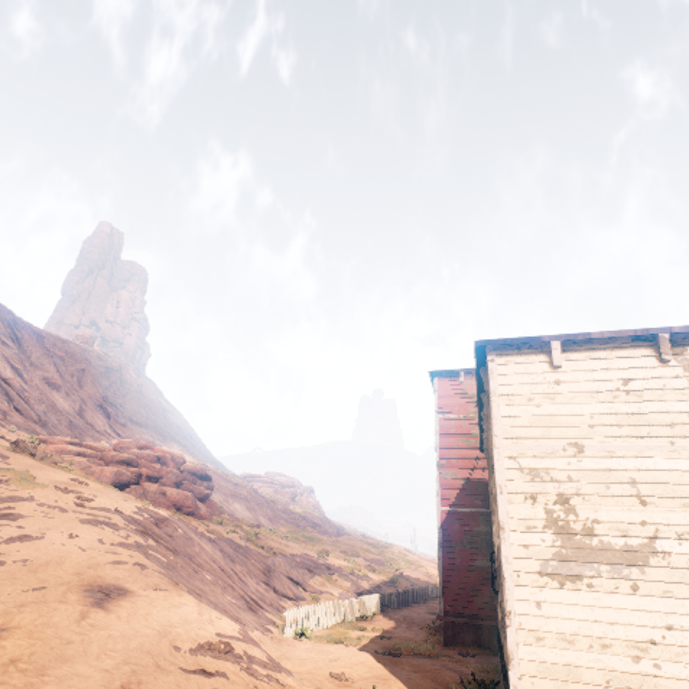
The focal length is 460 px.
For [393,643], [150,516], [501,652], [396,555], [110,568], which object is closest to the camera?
[501,652]

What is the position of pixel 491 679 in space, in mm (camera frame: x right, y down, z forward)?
(4112, 9434, 12640)

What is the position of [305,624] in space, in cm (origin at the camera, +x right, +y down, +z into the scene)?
(-156, 1112, 1765)

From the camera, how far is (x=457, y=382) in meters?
21.3

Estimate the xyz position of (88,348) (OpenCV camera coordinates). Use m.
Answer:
(-37.18, 0.86, 65.76)

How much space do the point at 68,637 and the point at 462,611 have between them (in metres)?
14.1

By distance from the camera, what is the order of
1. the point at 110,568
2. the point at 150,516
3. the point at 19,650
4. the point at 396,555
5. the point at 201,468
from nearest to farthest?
the point at 19,650, the point at 110,568, the point at 150,516, the point at 201,468, the point at 396,555

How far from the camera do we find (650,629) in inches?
275

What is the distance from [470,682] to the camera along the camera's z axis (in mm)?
11480

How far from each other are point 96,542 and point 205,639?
19.1 feet

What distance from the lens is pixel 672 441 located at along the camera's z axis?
7985mm

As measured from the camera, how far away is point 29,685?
667 centimetres

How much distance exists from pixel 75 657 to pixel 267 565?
20.0 m

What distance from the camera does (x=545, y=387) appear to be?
29.2ft

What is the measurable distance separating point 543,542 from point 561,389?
9.15ft

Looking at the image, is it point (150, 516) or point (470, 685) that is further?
point (150, 516)

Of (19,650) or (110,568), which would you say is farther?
(110,568)

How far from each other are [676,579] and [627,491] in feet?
4.56

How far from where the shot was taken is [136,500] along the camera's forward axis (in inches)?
794

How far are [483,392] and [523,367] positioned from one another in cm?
291

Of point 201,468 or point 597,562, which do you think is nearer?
point 597,562

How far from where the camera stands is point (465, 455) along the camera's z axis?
1981 cm

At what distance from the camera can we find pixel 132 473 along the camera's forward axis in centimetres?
2775
